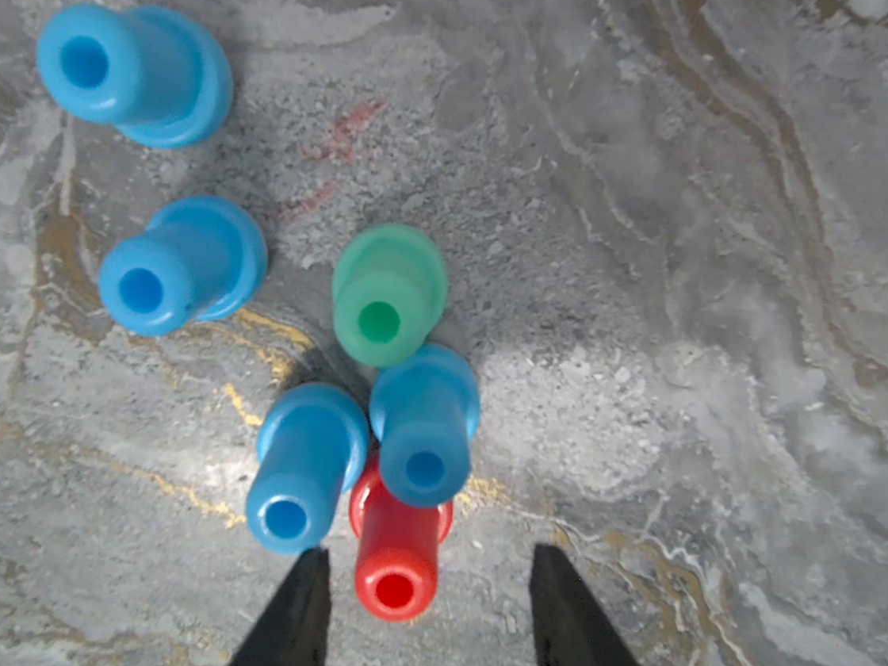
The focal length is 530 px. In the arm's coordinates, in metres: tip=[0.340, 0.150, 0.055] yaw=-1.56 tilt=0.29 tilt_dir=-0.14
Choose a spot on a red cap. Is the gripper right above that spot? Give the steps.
Red cap: pixel (399, 533)
Going straight down, the gripper lands at: (436, 503)
Offset right in the image ≈ -0.008 m
Offset up in the image ≈ -0.003 m
Image right, in the arm's axes = (cos(yaw), sin(yaw)) = (cos(-1.56), sin(-1.56)) = (0.011, -1.000)
Image up, in the arm's axes = (-sin(yaw), cos(yaw)) = (1.000, 0.011)
Move = offset right × image right + offset up × image up = -0.008 × (0.011, -1.000) + (-0.003) × (1.000, 0.011) = (-0.003, 0.008) m
Goal = tip + move = (0.340, 0.150) + (-0.003, 0.008) = (0.337, 0.158) m
Length of the move = √((-0.003)² + 0.008²) = 0.009 m
Lined up (within 0.02 m)? 0.009 < 0.02, so yes
